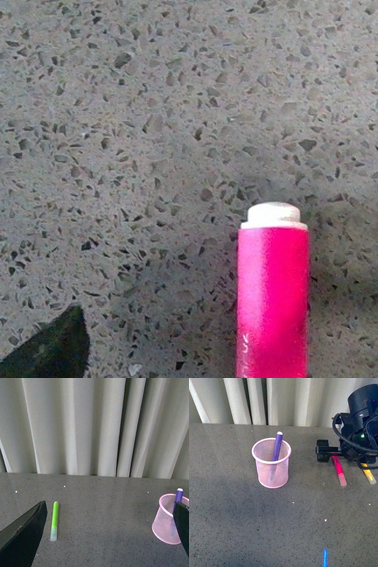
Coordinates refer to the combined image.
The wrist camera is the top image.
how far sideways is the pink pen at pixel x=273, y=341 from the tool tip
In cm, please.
0.2 cm to the right to line up with the pink pen at pixel x=273, y=341.
